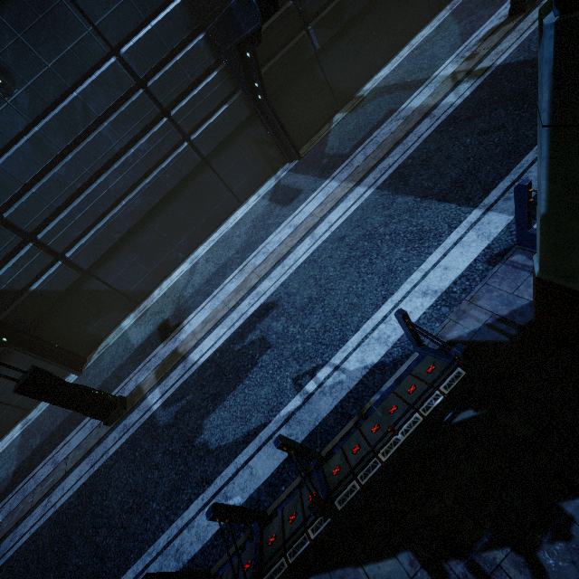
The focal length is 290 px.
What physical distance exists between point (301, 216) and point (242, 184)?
4.24m

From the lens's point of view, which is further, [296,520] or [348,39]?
[348,39]

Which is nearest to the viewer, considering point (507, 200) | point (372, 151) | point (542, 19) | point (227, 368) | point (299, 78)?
point (542, 19)

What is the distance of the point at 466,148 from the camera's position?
6867 mm

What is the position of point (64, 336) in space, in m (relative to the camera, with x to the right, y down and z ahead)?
(-8.65, 1.79, 11.14)

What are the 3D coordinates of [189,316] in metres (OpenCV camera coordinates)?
(-3.20, 0.85, 9.27)

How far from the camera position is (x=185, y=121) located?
9984mm

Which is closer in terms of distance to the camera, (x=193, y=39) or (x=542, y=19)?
(x=542, y=19)

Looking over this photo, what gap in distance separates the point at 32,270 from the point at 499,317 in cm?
1290

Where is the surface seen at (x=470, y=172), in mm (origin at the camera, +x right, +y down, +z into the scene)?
(3980, -2570, 6352)

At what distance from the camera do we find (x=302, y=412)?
5152mm

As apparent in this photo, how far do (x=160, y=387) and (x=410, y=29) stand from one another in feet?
56.9

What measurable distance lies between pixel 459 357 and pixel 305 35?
12.6 m

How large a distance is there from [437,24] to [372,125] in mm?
6828

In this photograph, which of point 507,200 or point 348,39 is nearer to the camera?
point 507,200

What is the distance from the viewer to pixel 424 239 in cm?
595

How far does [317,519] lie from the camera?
342cm

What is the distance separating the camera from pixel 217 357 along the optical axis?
7.31m

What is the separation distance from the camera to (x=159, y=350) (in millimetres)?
9023

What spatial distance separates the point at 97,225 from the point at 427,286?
10581 millimetres

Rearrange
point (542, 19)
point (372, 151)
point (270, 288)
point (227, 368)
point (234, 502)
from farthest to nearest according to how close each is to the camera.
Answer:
point (372, 151) > point (270, 288) > point (227, 368) > point (234, 502) > point (542, 19)

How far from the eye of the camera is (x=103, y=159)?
9.34 metres

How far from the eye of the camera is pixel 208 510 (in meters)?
3.62
